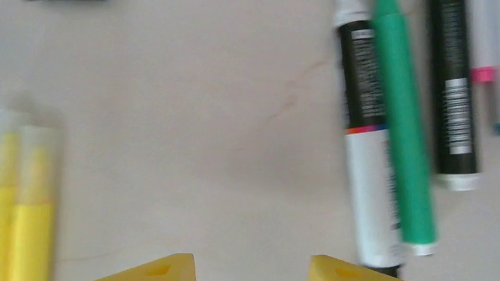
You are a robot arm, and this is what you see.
- If the camera swivels sideways, in which direction, left or right, does the yellow highlighter seen at (29, 274) get centred before it is lost?
= left
- Sweeping your eyes across this photo in one direction, from which side, left or right, should you start so that the yellow highlighter seen at (29, 274) is seen before the green highlighter seen at (408, 148)?
= left
- If this photo were flipped upside down, would the green highlighter seen at (408, 148) appear above the yellow highlighter seen at (29, 274)?
= no
